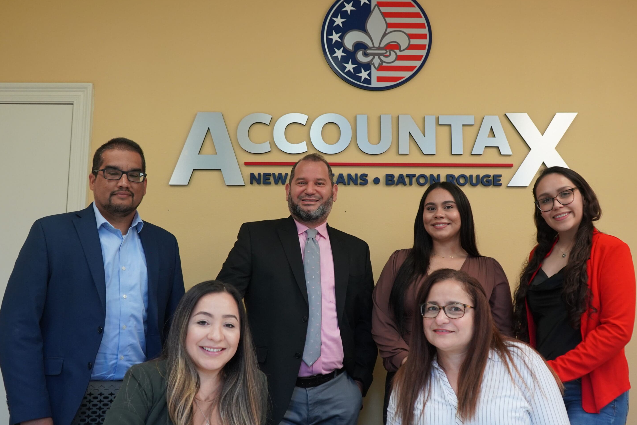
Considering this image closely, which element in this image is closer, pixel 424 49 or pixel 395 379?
pixel 395 379

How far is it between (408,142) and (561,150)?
883 millimetres

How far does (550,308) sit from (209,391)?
138 cm

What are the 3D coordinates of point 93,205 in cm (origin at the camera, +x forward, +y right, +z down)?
(245, -92, -3)

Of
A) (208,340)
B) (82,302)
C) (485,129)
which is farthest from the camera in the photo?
(485,129)

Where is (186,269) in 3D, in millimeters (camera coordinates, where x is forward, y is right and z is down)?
(3373, -740, 319)

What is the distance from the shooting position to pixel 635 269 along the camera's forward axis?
3345mm

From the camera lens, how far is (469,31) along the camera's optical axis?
3524 millimetres

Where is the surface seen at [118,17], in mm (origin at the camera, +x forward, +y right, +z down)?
(3595, -1200, -1169)

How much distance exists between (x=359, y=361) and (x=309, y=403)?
311 millimetres

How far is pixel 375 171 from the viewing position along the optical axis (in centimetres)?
340

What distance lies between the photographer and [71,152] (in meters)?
3.49

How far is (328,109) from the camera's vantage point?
3.46 m

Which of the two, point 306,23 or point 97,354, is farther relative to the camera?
point 306,23

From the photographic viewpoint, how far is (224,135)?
11.2 feet

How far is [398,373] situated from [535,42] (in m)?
2.36

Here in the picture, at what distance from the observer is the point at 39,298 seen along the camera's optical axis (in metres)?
2.23

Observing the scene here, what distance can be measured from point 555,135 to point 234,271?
6.59 ft

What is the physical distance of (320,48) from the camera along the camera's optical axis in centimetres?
353

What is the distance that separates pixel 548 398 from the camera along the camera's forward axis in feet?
6.02

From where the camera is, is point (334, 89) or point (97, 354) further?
point (334, 89)

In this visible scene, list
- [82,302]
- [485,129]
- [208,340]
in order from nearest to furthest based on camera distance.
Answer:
[208,340] → [82,302] → [485,129]

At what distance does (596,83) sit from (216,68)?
87.8 inches
